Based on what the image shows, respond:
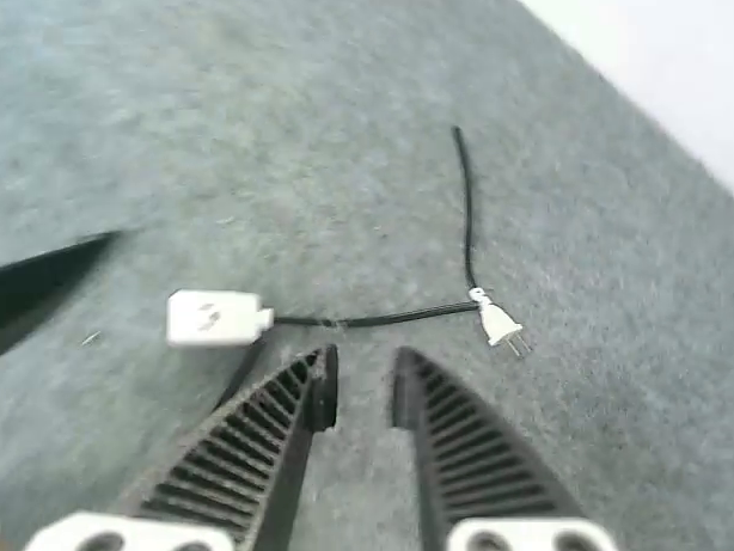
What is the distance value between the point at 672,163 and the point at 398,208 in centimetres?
21.9

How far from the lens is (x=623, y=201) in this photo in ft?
1.285

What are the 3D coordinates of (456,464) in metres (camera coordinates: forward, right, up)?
(0.092, 0.015, -0.032)

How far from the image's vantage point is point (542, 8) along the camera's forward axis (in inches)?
16.75

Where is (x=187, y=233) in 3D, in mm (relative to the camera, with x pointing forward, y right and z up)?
(347, -114, 27)

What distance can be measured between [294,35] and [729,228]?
0.354m

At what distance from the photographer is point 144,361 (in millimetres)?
322

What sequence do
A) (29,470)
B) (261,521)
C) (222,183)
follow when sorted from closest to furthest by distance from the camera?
1. (261,521)
2. (29,470)
3. (222,183)

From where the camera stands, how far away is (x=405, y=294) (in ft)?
1.155

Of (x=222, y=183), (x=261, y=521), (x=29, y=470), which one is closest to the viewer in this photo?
(x=261, y=521)

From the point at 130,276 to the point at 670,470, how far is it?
1.179 ft

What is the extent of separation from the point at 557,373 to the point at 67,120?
14.21 inches

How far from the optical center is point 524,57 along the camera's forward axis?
0.418 m

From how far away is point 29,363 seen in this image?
31.5 cm

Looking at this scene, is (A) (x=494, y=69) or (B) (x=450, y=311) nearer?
(B) (x=450, y=311)

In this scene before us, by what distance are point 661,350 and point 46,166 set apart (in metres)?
0.421

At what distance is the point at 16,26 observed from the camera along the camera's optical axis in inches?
14.80

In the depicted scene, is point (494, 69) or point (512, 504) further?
point (494, 69)

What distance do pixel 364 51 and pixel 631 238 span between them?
0.238 m

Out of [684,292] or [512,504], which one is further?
[684,292]

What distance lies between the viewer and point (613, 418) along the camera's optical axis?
344 millimetres

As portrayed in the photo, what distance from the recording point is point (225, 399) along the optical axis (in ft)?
1.052

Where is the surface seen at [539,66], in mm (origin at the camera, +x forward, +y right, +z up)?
(418, 135, 163)
